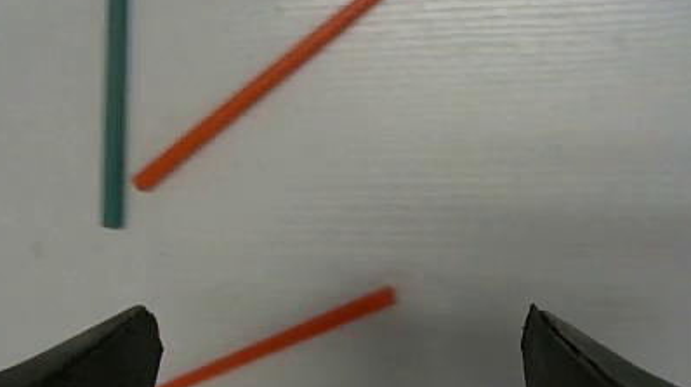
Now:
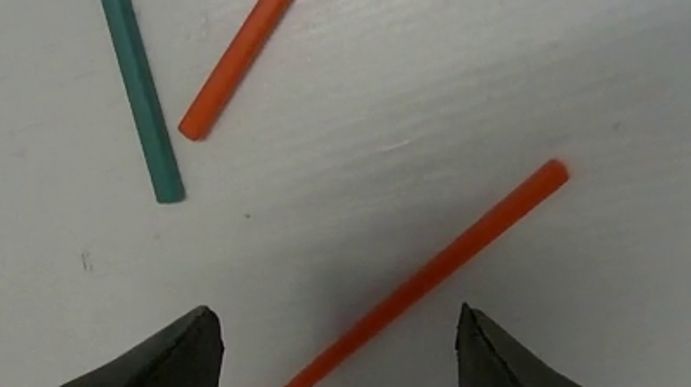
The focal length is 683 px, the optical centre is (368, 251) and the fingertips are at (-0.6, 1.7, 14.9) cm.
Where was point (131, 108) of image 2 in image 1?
[102, 153]
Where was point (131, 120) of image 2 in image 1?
[99, 161]
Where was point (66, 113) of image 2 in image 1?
[56, 140]
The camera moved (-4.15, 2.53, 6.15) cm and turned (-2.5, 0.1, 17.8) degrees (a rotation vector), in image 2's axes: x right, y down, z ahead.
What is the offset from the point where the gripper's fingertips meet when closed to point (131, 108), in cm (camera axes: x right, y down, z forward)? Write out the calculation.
In image 1: (102, 153)
Lens distortion: small
With the camera's turn undone = (102, 153) rotated by (2.5, -0.1, -17.8) degrees = (78, 210)
Shift in y = 210 − 108 = 102 px
Pixels from centre = 210 − 251 = -41 px
Depth = (focal length × move down − pixels from centre × move ahead) / shift = (683 × 2.53 − (-41) × 6.15) / 102 = (1727.99 − (-252.15)) / 102 = 1980.14 / 102 = 19.4 cm
Right of the camera = (x − centre x) × depth / focal length = (131 − 368) × 19.4 / 683 = -6.7 cm
Down from the camera = (y − centre y) × depth / focal length = (108 − 251) × 19.4 / 683 = -4.1 cm
From the fingertips = (right, down, depth) − fingertips = (-6.7, -4.1, 19.4) − (-0.6, 1.7, 14.9) = (-6.1, -5.8, 4.5) cm
Is that point where the fingertips would close? no
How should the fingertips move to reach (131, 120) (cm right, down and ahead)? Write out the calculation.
In image 1: (99, 161)
Lens distortion: small
With the camera's turn undone = (99, 161) rotated by (2.5, -0.1, -17.8) degrees = (77, 218)
Shift in y = 218 − 120 = 98 px
Pixels from centre = 218 − 251 = -33 px
Depth = (focal length × move down − pixels from centre × move ahead) / shift = (683 × 2.53 − (-33) × 6.15) / 98 = (1727.99 − (-202.95)) / 98 = 1930.94 / 98 = 19.7 cm
Right of the camera = (x − centre x) × depth / focal length = (131 − 368) × 19.7 / 683 = -6.8 cm
Down from the camera = (y − centre y) × depth / focal length = (120 − 251) × 19.7 / 683 = -3.8 cm
From the fingertips = (right, down, depth) − fingertips = (-6.8, -3.8, 19.7) − (-0.6, 1.7, 14.9) = (-6.2, -5.5, 4.8) cm
Is that point where the fingertips would close? no
